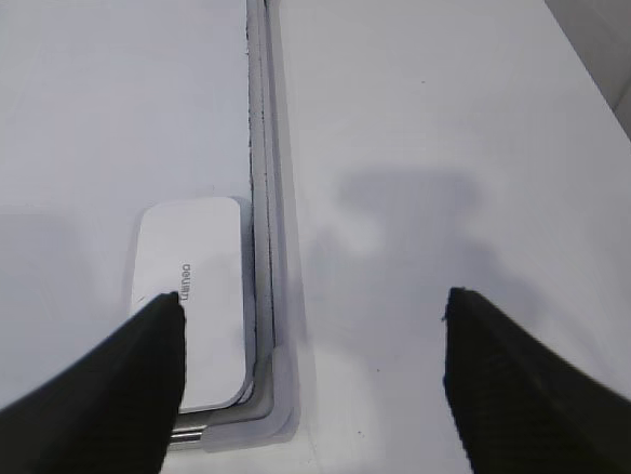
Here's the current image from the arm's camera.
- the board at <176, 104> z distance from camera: 0.436 m
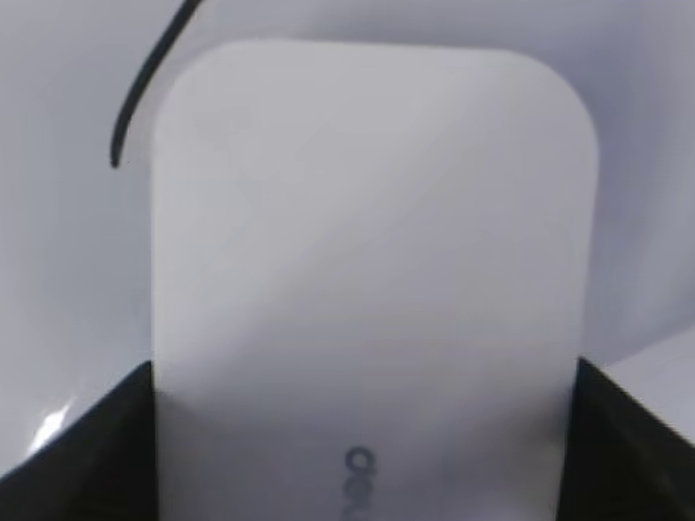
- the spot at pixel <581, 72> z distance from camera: 0.127 m
